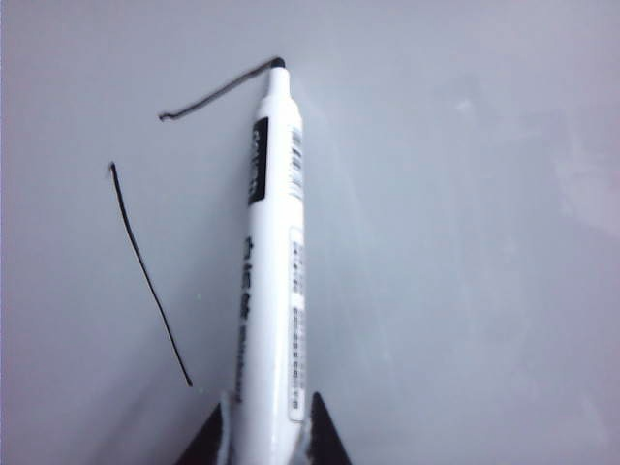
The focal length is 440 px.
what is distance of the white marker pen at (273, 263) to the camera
The camera is 14.2 centimeters from the white marker pen at (273, 263).
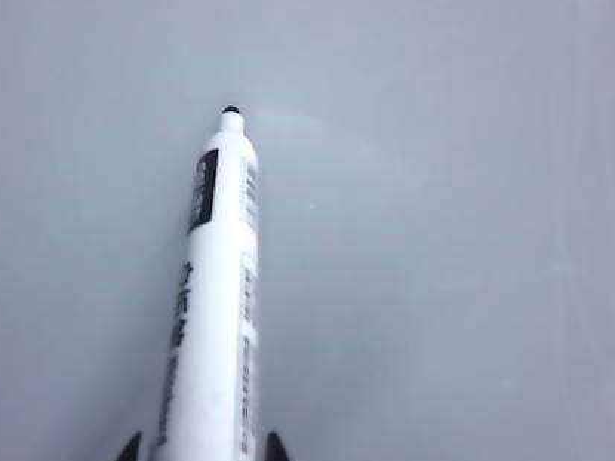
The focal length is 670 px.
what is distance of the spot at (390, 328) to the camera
The camera is 21.6 centimeters from the spot at (390, 328).
